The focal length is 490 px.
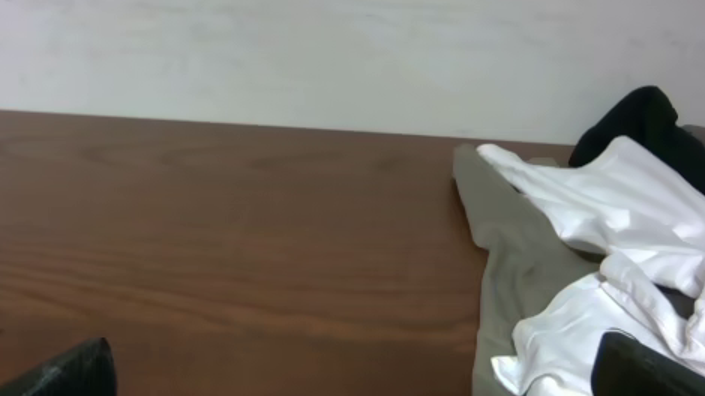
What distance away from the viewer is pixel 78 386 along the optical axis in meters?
0.083

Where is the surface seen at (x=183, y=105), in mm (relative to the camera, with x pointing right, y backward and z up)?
(-212, -608, 116)

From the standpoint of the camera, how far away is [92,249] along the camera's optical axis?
1.273 feet

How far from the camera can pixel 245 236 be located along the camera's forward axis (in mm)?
413

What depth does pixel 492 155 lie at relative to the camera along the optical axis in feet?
1.684

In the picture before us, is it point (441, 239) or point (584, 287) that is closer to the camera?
point (584, 287)

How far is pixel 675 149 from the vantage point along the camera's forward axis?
0.459m

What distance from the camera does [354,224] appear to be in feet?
1.429

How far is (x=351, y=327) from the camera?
0.330 meters

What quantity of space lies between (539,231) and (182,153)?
1.245 ft

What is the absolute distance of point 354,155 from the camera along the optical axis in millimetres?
555

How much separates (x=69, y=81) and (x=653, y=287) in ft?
2.134

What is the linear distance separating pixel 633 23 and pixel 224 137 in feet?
1.564

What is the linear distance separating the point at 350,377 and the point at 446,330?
77 millimetres

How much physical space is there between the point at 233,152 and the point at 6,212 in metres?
0.220

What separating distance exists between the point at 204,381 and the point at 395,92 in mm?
400

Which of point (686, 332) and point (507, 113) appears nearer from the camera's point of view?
point (686, 332)

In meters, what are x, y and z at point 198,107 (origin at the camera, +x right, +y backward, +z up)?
(-0.193, -0.608, 0.114)

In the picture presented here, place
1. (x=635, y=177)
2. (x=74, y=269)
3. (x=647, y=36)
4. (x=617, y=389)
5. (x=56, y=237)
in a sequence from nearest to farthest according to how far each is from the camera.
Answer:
(x=617, y=389) < (x=74, y=269) < (x=56, y=237) < (x=635, y=177) < (x=647, y=36)

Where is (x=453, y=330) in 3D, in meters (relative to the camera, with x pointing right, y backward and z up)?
(0.069, -0.331, -0.090)

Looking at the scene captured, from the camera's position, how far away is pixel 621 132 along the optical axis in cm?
51.4

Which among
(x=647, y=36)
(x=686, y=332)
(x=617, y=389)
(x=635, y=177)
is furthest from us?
(x=647, y=36)

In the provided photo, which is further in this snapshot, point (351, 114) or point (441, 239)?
point (351, 114)
